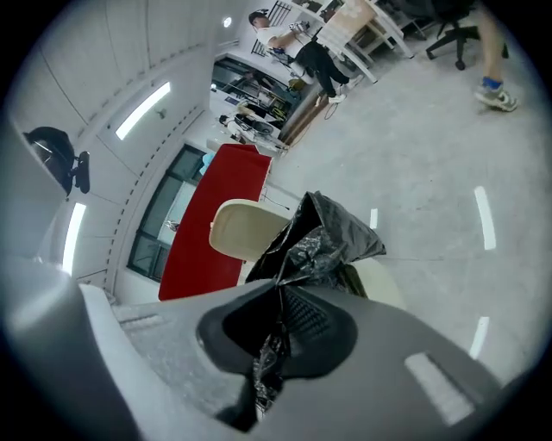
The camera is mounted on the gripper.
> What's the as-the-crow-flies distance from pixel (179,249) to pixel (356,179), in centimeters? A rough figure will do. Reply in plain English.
In the real scene, pixel (179,249) and pixel (356,179) are separated by 105 cm, point to point.
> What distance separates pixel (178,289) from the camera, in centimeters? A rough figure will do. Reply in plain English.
The range from the camera to pixel (178,289) is 42 cm.
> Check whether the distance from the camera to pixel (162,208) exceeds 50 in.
Yes.
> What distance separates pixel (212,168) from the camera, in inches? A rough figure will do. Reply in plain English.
The z-distance from the camera to pixel (212,168) is 21 in.
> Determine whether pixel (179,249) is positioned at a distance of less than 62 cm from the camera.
Yes.
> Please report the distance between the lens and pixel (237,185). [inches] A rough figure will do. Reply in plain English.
Pixel (237,185) appears at a camera distance of 22 in.
